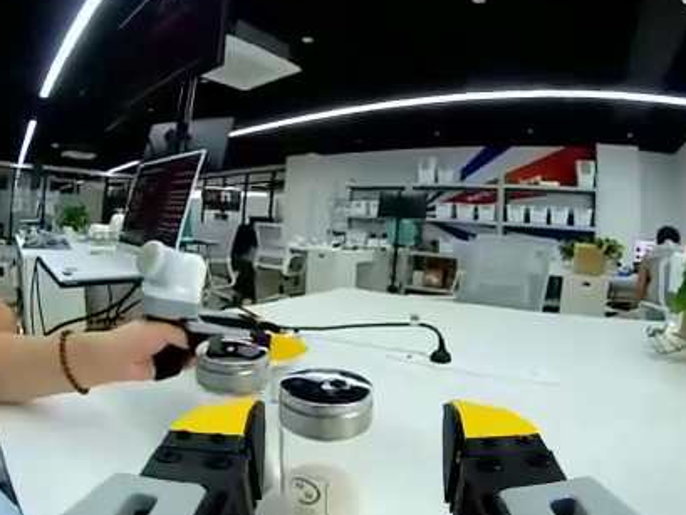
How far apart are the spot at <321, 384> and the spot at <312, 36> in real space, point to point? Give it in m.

3.335

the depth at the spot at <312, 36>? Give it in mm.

2775

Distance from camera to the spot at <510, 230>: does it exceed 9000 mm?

No

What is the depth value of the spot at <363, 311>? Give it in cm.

96.3

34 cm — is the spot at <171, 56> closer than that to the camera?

No

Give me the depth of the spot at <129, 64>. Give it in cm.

70.5

